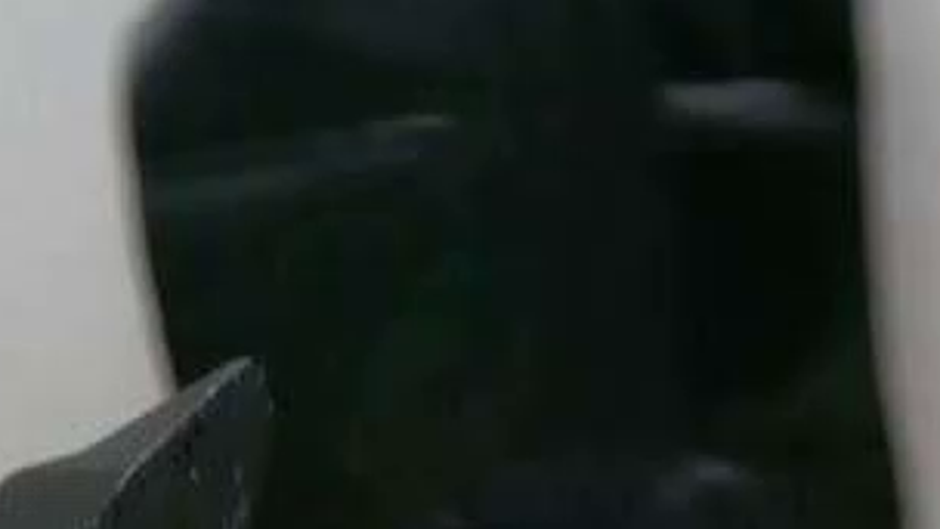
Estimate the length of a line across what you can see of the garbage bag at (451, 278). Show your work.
Real size ≈ 28.7 cm
Edges: (156, 290), (863, 262)
Size in the image = √((863 − 156)² + (290 − 262)²) = 708 px
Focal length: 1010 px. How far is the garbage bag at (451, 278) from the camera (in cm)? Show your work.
Distance from the camera = focal length × real size ÷ size in the image = 1010 × 28.7 ÷ 708 = 40.9 cm
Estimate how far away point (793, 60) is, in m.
0.35
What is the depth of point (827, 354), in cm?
36.5
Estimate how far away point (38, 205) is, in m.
0.54
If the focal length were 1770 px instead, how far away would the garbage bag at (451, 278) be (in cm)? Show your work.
Distance from the camera = focal length × real size ÷ size in the image = 1770 × 28.7 ÷ 708 = 71.8 cm
